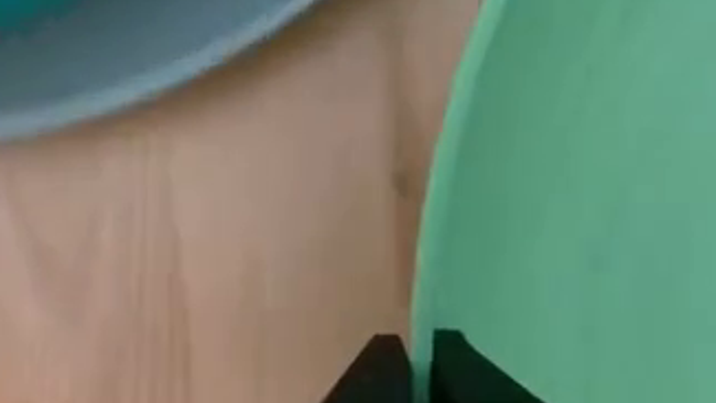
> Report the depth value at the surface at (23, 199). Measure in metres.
0.162
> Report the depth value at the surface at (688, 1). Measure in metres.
0.130
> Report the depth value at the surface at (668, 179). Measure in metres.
0.134
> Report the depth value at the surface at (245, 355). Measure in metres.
0.163
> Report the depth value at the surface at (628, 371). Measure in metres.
0.134
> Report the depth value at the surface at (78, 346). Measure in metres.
0.161
